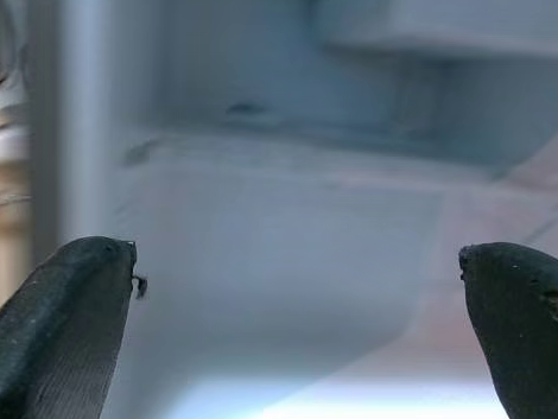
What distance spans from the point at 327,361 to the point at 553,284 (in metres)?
0.379

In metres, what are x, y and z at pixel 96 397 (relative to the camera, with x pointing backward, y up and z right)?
(-0.080, -0.032, -0.031)

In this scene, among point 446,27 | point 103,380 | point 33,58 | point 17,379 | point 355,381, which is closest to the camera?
point 17,379

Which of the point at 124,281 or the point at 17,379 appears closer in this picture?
the point at 17,379

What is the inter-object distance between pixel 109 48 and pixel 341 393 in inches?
12.29

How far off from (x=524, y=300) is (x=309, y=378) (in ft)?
1.154

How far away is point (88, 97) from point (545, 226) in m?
0.377

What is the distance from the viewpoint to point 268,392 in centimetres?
38.3

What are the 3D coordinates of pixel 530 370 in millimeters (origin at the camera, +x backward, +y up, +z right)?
(-79, -26, 41)

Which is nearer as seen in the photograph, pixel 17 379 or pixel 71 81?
pixel 17 379

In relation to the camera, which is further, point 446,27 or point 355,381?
point 355,381

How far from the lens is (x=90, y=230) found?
236mm

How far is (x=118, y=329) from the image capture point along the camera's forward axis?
9.2 centimetres

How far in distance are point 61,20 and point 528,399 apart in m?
0.201

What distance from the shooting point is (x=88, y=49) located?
0.206 metres

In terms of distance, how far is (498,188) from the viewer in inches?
17.55

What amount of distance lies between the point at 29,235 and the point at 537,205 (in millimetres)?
394

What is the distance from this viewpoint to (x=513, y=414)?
0.279 feet

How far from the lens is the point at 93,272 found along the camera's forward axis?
77mm

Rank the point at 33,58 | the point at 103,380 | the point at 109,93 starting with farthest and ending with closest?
the point at 109,93
the point at 33,58
the point at 103,380

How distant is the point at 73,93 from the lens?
20.5 cm

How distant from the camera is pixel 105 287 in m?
0.081

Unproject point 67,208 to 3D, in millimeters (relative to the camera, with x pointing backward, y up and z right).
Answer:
(-213, 0, -96)
